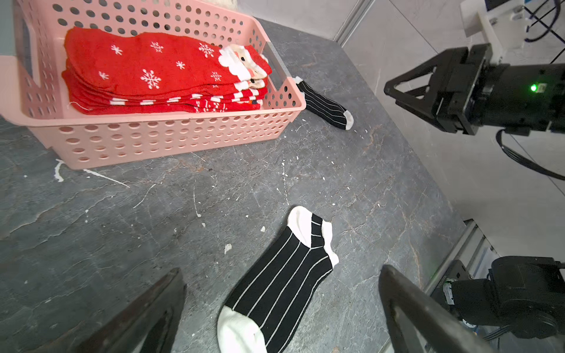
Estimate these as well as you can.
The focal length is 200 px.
Question: If the end effector should aim straight at the black striped sock near <269, 299>, what in-plane move is needed, in millimetres?
Answer: left by 14; down by 138

Question: The basket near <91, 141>: offset from the fingertips, in the hand frame, in millimetres?
Answer: left by 173; up by 28; forward by 108

Question: What's the forward offset of the black striped sock near <269, 299> from the fingertips along the tool axis, in millimetres?
Answer: 76

